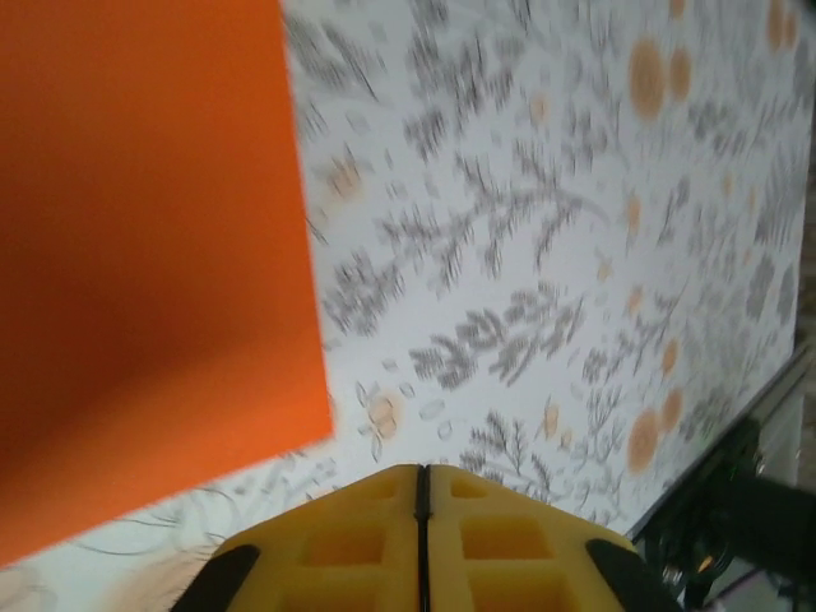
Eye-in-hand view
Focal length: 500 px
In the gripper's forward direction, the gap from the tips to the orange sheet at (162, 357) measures 1.0 inches.
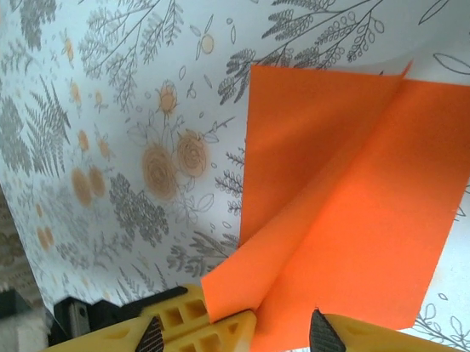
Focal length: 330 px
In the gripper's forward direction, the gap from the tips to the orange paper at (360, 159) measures 2.3 inches.
